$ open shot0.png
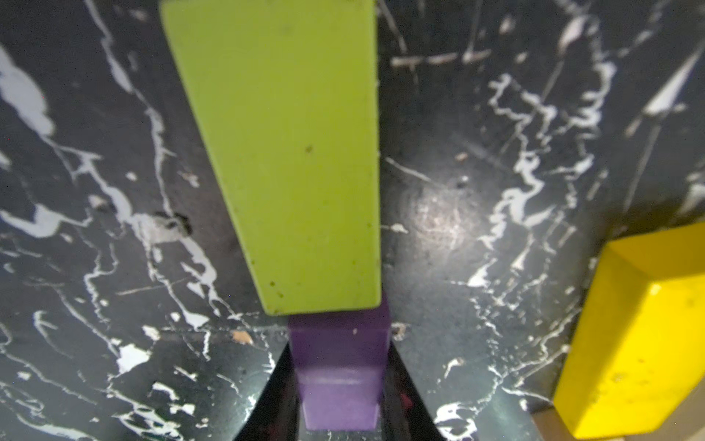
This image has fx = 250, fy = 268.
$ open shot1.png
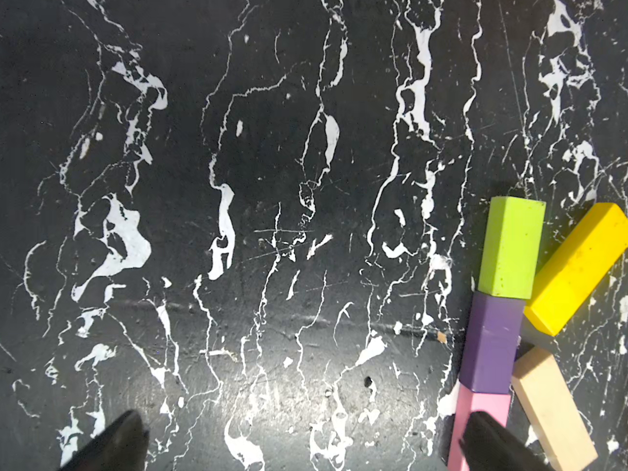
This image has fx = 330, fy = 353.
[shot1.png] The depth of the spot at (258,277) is 19.6 centimeters.
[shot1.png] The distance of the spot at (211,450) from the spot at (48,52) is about 22.7 centimeters.
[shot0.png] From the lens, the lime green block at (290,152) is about 4.2 centimeters away.
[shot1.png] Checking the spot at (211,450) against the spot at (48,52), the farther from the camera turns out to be the spot at (211,450).
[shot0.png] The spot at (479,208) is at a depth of 6.3 centimeters.
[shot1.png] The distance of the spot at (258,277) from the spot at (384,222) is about 8.6 centimeters.
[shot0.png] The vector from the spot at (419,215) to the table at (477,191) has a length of 1.5 centimeters.
